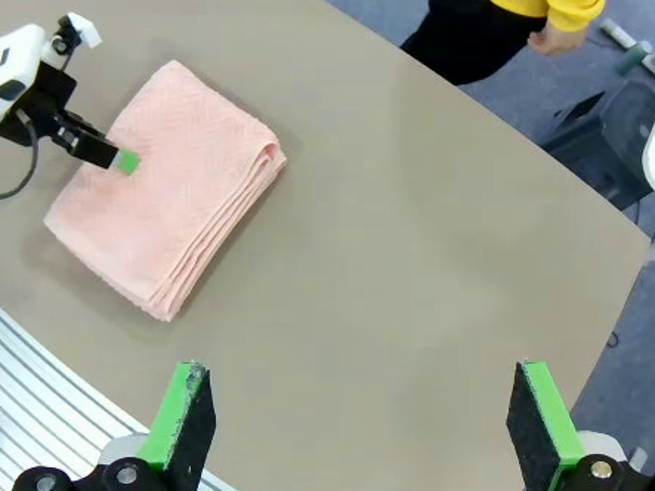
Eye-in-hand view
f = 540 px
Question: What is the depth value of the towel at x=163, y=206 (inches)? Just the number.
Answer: 23.3

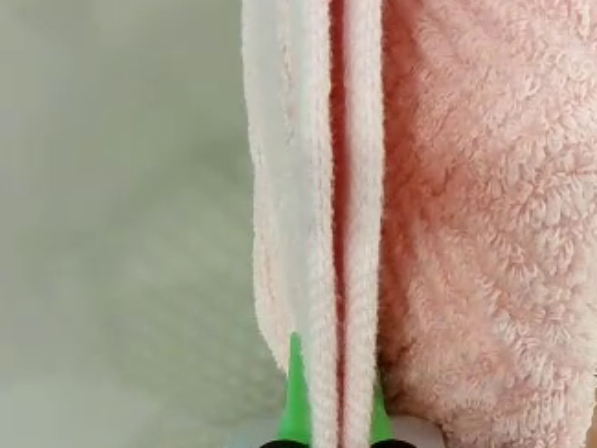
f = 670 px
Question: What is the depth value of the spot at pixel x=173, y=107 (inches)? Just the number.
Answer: 19.5

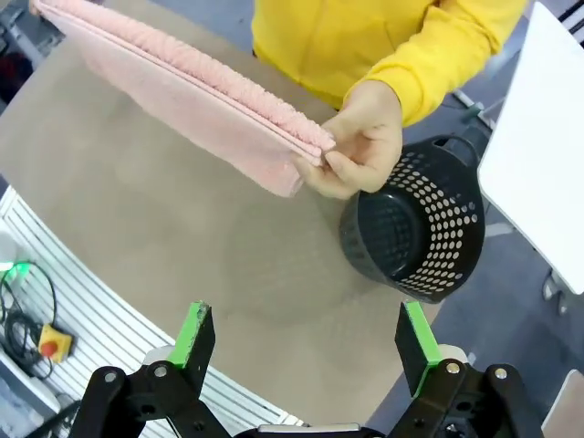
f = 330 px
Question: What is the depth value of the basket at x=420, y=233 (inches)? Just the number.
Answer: 26.8

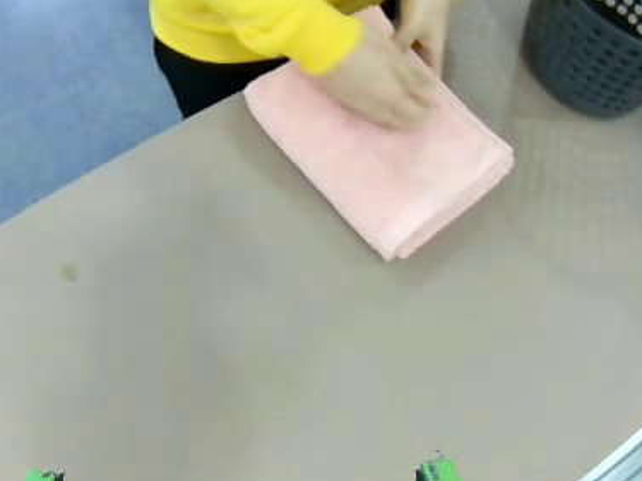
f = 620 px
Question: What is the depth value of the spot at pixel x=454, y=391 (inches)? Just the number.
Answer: 25.4

